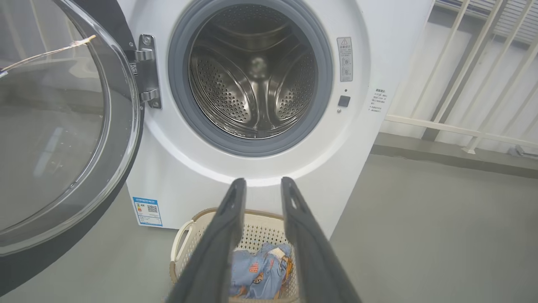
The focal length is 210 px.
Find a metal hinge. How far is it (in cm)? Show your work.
Pixel: (143, 62)
Endpoints: (140, 35), (147, 103)
Span in the image = √((147 − 140)² + (103 − 35)²) = 68 px
Actual span ≈ 11.9 cm
Distance = focal length × actual span / span in the image = 210 × 11.9 / 68 = 36.8 cm
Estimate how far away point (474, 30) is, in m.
1.09
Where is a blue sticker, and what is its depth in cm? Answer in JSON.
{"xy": [146, 206], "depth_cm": 53.2}
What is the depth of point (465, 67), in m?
1.17
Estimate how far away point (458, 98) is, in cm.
127.7
